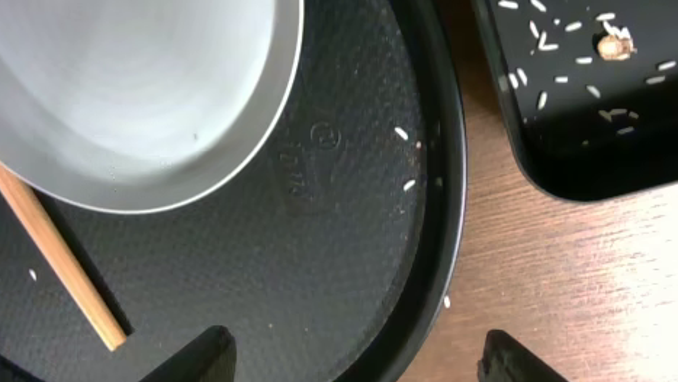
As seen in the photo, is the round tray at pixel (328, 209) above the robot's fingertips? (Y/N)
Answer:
Y
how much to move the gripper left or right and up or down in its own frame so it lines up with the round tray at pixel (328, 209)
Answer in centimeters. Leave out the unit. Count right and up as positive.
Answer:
-1.3, -3.5
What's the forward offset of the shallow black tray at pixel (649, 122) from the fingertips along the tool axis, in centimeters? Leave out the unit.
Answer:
11.0
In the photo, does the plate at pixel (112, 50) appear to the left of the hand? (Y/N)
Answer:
Y
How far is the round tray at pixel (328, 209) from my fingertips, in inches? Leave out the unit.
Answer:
5.2
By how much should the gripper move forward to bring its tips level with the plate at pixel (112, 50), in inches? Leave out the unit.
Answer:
5.9
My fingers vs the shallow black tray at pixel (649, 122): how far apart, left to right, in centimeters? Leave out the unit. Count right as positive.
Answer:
+11.8
